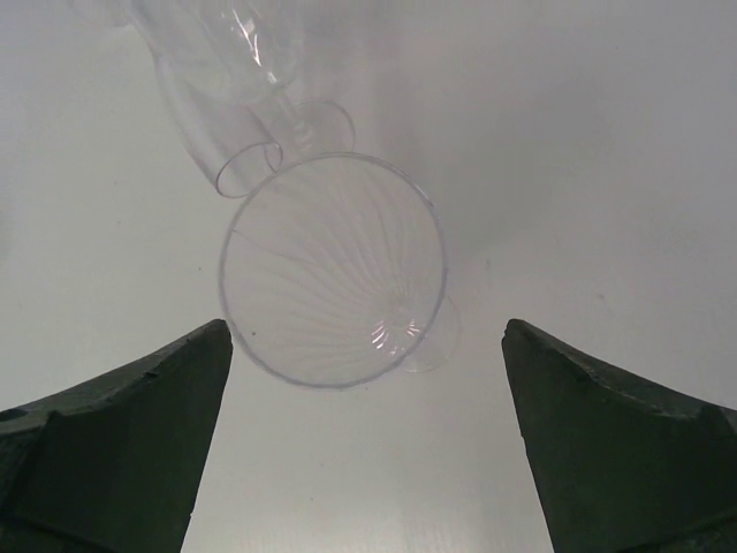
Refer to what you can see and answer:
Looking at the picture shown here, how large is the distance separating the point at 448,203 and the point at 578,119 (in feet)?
0.346

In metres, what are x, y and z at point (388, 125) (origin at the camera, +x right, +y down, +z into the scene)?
(0.012, -0.111, 0.329)

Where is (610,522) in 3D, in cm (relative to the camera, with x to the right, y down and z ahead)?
(4.6, 4.7, 8.5)

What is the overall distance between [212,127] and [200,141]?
0.014 metres

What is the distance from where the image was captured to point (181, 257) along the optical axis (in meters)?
0.339

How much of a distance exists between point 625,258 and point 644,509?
243mm

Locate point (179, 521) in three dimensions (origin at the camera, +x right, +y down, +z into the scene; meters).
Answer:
(-0.047, 0.059, 0.108)

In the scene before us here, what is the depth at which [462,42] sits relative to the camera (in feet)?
1.088

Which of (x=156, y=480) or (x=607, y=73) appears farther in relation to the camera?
(x=607, y=73)

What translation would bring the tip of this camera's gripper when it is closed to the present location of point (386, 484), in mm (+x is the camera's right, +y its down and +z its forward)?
(11, 114, 133)

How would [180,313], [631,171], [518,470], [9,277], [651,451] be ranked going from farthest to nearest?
[9,277], [180,313], [631,171], [518,470], [651,451]

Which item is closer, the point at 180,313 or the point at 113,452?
the point at 113,452

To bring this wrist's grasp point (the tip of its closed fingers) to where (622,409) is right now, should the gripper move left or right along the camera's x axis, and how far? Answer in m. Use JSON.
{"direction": "right", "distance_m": 0.047}

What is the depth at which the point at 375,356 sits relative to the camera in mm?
298

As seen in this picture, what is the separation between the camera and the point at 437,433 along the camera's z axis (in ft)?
0.929

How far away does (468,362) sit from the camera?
0.288 metres

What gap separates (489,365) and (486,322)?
0.091 ft

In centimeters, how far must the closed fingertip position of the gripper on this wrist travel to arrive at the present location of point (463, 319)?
15.7

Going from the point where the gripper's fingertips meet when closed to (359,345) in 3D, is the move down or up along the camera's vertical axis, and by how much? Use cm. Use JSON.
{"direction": "down", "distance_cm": 2.9}

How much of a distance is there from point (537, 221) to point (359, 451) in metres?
0.189

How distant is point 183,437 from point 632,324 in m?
0.265

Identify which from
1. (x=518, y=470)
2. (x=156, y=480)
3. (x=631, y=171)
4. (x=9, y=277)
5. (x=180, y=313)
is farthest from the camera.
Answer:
(x=9, y=277)

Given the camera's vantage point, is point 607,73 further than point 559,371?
Yes

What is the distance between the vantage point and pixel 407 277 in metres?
0.305

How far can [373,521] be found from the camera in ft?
0.918

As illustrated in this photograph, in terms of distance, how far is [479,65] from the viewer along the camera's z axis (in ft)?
1.069

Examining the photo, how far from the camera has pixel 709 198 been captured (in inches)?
11.05
